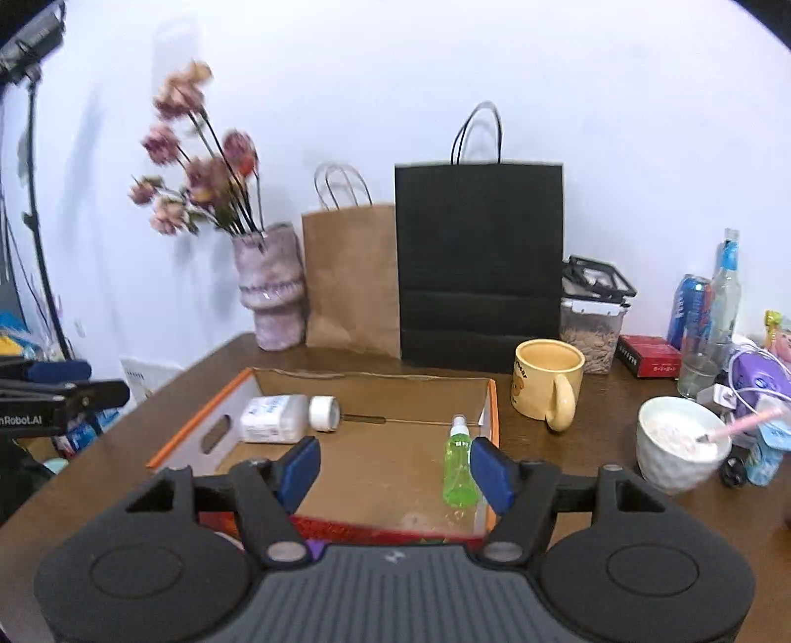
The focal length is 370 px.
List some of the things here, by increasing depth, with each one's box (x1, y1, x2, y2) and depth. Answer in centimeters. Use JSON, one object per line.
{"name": "white bowl", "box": [636, 397, 732, 495], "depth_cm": 27.5}
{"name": "clear glass bottle", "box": [443, 415, 479, 508], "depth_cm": 33.3}
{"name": "cardboard box", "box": [149, 369, 499, 540], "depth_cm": 39.7}
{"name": "yellow mug", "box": [511, 339, 585, 432], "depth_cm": 41.8}
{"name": "white plastic bottle", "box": [240, 394, 341, 444], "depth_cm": 42.4}
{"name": "blue can", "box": [666, 274, 711, 350], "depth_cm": 47.4}
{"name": "red box", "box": [616, 335, 681, 378], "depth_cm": 49.7}
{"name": "black paper bag", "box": [395, 102, 564, 372], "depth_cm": 50.8}
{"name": "clear plastic container", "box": [560, 297, 628, 374], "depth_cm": 51.0}
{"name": "pink ceramic vase", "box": [232, 223, 305, 351], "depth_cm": 63.1}
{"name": "brown paper bag", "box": [302, 164, 400, 358], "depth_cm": 63.7}

